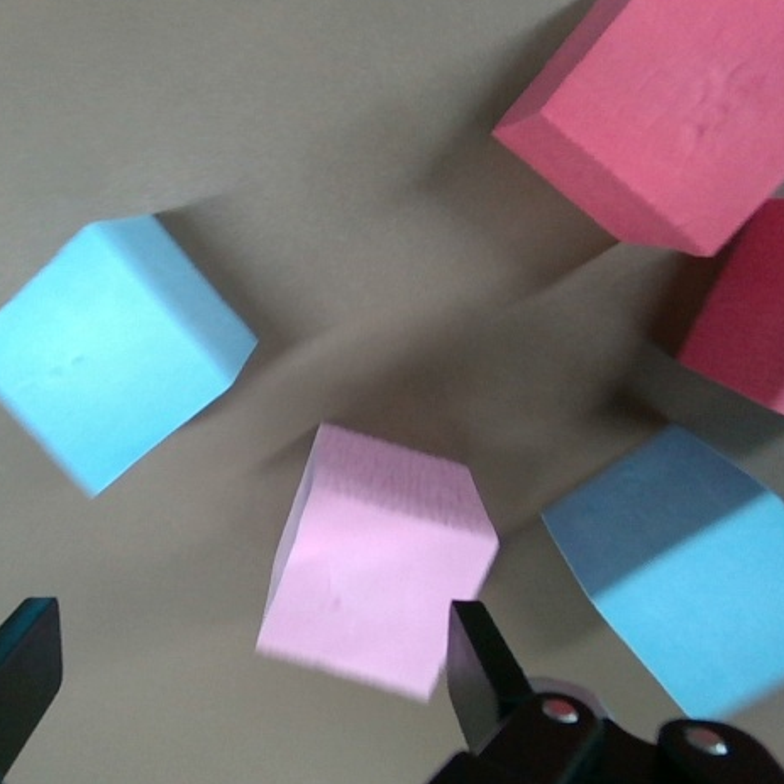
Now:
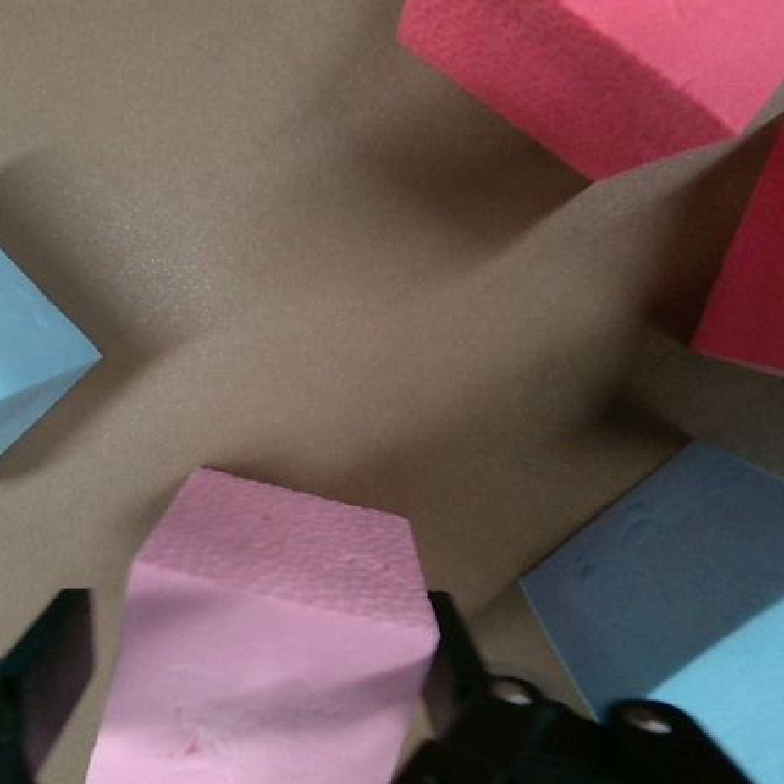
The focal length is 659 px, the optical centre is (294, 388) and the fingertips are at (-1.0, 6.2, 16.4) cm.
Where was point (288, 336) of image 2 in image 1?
[392, 335]
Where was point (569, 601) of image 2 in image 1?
[575, 529]
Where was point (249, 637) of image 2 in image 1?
[378, 540]
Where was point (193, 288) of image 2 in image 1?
[327, 298]
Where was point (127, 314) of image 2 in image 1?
[279, 313]
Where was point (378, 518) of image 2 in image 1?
[448, 465]
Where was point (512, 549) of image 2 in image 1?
[537, 491]
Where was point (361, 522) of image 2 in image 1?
[438, 467]
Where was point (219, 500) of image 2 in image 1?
[344, 447]
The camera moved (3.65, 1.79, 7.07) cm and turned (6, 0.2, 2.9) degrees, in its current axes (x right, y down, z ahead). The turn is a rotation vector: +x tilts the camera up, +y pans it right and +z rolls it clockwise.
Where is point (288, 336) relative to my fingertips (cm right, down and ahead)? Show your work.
Match in image 1: (392, 335)
Lens distortion: small
Without the rotation = (392, 335) rotated by (-6, -0.2, -2.9) degrees = (388, 399)
Shift in x = 388 - 288 = 100 px
Pixels from centre = 388 - 294 = 94 px
Depth = (focal length · move right - pixels from centre · move ahead) / shift = (659 · 3.65 - 94 · 7.07) / 100 = (2405.35 - 664.58) / 100 = 1740.77 / 100 = 17.4 cm
Right of the camera = (x - centre x) · depth / focal length = (288 - 294) · 17.4 / 659 = -0.2 cm
Down from the camera = (y - centre y) · depth / focal length = (336 - 388) · 17.4 / 659 = -1.4 cm
Offset = (right, down, depth) - fingertips = (-0.2, -1.4, 17.4) - (-1.0, 6.2, 16.4) = (0.8, -7.6, 1.0) cm
Would the fingertips close on that exact spot? no
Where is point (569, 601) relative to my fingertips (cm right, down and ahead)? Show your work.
Match in image 1: (575, 529)
Lens distortion: small
Without the rotation = (575, 529) rotated by (-6, -0.2, -2.9) degrees = (589, 588)
Shift in x = 589 - 569 = 20 px
Pixels from centre = 589 - 294 = 295 px
Depth = (focal length · move right - pixels from centre · move ahead) / shift = (659 · 3.65 - 295 · 7.07) / 20 = (2405.35 - 2085.65) / 20 = 319.7 / 20 = 16.0 cm
Right of the camera = (x - centre x) · depth / focal length = (569 - 294) · 16.0 / 659 = 6.7 cm
Down from the camera = (y - centre y) · depth / focal length = (601 - 388) · 16.0 / 659 = 5.2 cm
Offset = (right, down, depth) - fingertips = (6.7, 5.2, 16.0) - (-1.0, 6.2, 16.4) = (7.7, -1.0, -0.4) cm
Would the fingertips close on that exact spot? no
